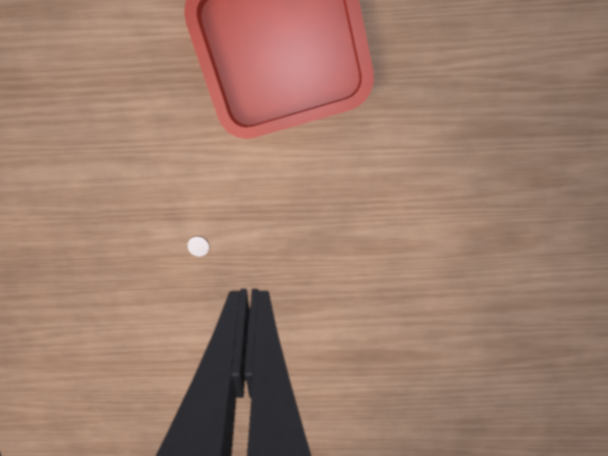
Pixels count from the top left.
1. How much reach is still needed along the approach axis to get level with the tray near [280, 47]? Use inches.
8.7 inches
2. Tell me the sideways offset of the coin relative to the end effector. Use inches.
left by 2.5 inches
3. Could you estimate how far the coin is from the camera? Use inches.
13.0 inches
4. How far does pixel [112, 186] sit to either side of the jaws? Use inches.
left by 5.1 inches
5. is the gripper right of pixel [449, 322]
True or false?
false
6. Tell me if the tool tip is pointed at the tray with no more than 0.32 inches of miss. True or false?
false
